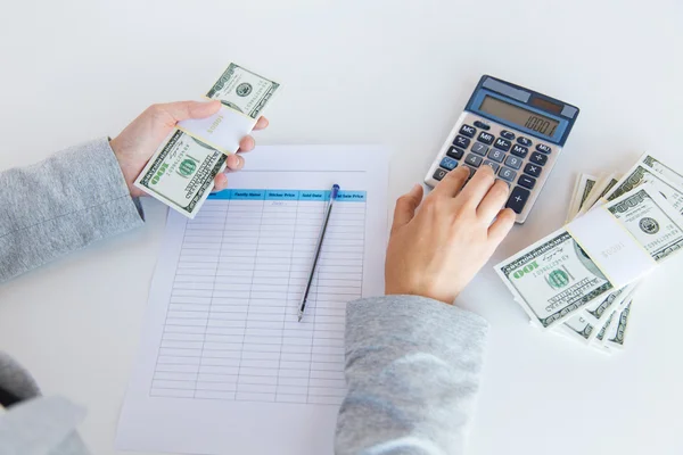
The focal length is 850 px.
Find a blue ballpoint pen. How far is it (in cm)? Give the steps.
Pixel: (319, 248)
Edges: (299, 321), (336, 184)
Apparent span = sqrt((336 - 299)^2 + (321 - 184)^2) = 142 px
Physical span ≈ 13.6 cm
Distance from the camera = focal length * physical span / apparent span = 850 * 13.6 / 142 = 81.4 cm
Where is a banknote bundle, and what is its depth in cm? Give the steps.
Pixel: (206, 142)
Edges: (159, 199), (260, 76)
Apparent span = sqrt((260 - 159)^2 + (199 - 76)^2) = 159 px
Physical span ≈ 15.2 cm
Distance from the camera = focal length * physical span / apparent span = 850 * 15.2 / 159 = 81.3 cm
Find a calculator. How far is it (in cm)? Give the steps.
Pixel: (508, 139)
Edges: (431, 164), (577, 115)
Apparent span = sqrt((577 - 431)^2 + (164 - 115)^2) = 154 px
Physical span ≈ 14.9 cm
Distance from the camera = focal length * physical span / apparent span = 850 * 14.9 / 154 = 82.2 cm
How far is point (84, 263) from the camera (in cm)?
81.6
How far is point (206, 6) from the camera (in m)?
0.952
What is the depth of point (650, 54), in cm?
87.3
